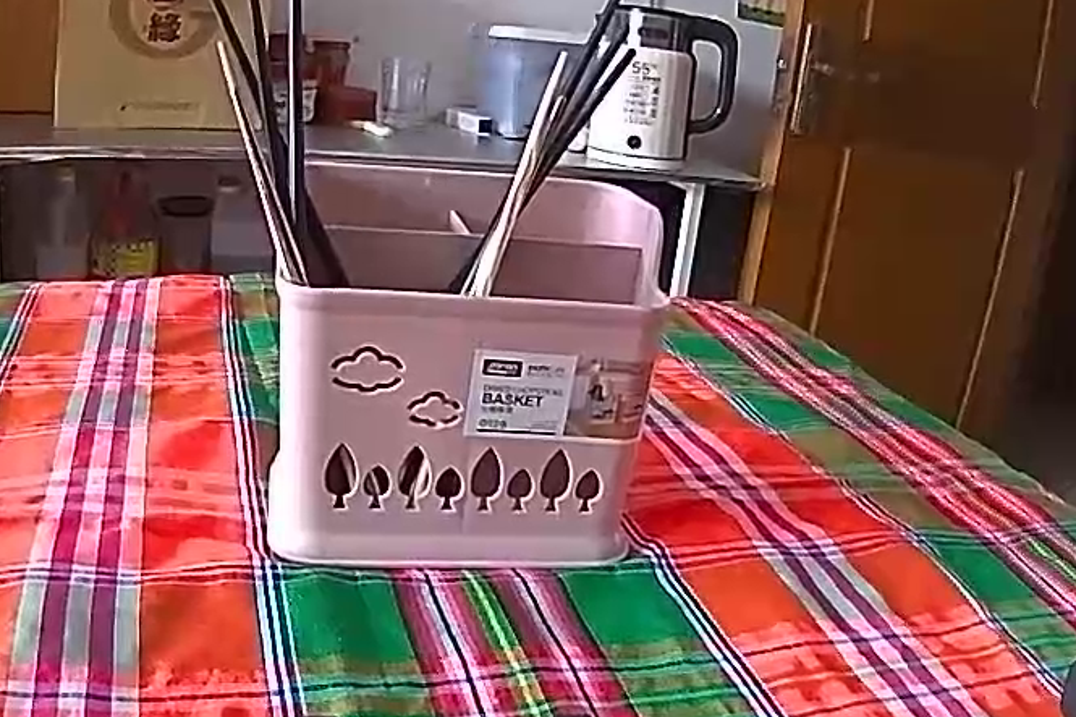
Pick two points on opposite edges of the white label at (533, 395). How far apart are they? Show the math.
True size ≈ 3.9 cm
Opposite edges: (469, 391), (573, 398)
Apparent size = √((573 − 469)² + (398 − 391)²) = 104 px
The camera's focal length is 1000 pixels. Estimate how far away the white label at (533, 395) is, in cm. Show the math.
Distance from the camera = focal length × true size / apparent size = 1000 × 3.9 / 104 = 37.5 cm
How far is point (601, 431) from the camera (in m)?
0.382
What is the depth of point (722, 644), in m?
0.359
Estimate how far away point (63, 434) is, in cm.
45.4
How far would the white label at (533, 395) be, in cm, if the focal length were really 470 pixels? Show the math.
Distance from the camera = focal length × true size / apparent size = 470 × 3.9 / 104 = 17.6 cm
